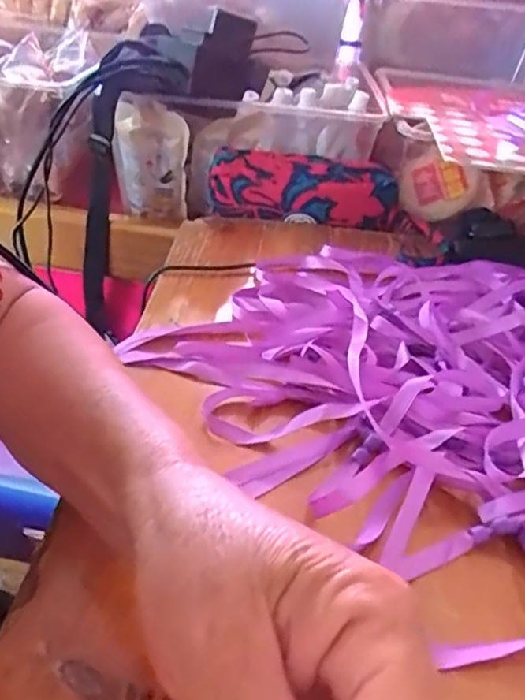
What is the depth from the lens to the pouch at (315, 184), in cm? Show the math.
Edge pixels: (208, 180), (397, 198)
True size across the line of sight ≈ 18.6 cm
Size in pixels = √((397 - 208)² + (198 - 180)²) = 190 px
Focal length ≈ 600 px
Depth = focal length · true size / size in pixels = 600 · 18.6 / 190 = 58.7 cm
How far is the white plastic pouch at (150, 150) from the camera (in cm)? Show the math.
Edge pixels: (152, 98), (148, 218)
True size across the line of sight ≈ 12.8 cm
Size in pixels = √((152 - 148)² + (218 - 98)²) = 120 px
Depth = focal length · true size / size in pixels = 600 · 12.8 / 120 = 64.0 cm
